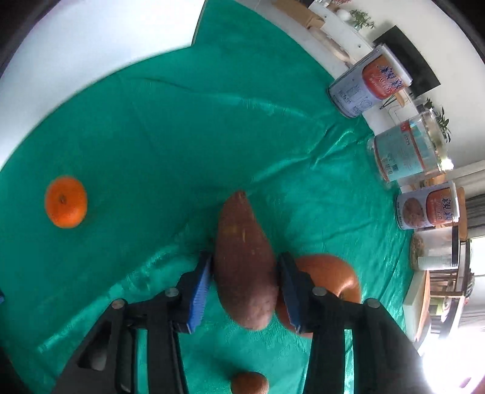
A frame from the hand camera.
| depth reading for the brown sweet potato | 0.10 metres |
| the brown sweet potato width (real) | 0.04 metres |
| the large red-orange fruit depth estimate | 0.11 metres |
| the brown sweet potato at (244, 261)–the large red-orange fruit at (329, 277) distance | 0.06 metres |
